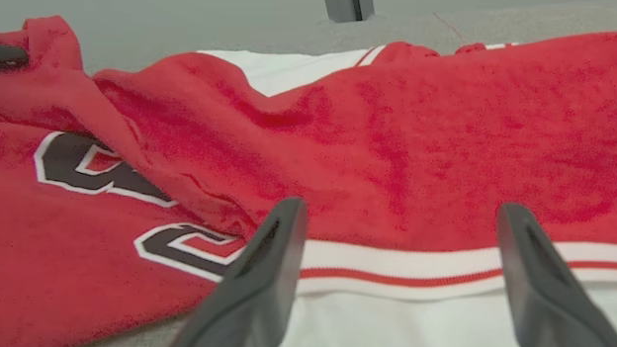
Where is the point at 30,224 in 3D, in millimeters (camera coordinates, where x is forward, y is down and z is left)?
(191, 18, 97)

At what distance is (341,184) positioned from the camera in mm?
185

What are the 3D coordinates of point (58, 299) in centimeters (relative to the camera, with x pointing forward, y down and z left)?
(17.4, 4.1, 8.1)

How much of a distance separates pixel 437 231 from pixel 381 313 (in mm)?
35

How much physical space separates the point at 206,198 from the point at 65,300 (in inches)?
2.16

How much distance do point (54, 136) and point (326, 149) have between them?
0.12 metres

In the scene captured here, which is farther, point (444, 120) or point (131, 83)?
point (131, 83)

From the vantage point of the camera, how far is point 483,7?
23.74 inches

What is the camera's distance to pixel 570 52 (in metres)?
0.17

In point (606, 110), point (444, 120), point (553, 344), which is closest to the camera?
point (553, 344)

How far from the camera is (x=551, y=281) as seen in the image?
0.08 meters

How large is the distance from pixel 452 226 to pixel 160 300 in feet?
0.33

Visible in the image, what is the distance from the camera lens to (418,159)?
0.18 meters

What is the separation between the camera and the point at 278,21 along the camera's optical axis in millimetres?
681

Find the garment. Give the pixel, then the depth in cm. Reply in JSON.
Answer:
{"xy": [419, 133], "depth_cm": 18.6}

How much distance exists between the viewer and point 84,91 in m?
0.23

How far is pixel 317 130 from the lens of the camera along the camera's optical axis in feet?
0.68
